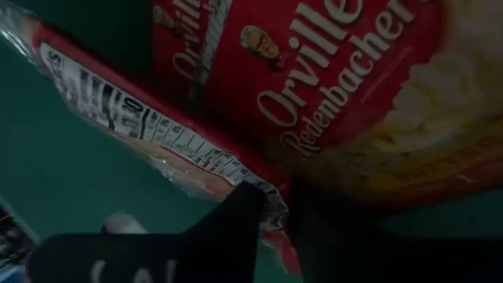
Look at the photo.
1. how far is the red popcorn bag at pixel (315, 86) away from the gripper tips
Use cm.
5.2 cm
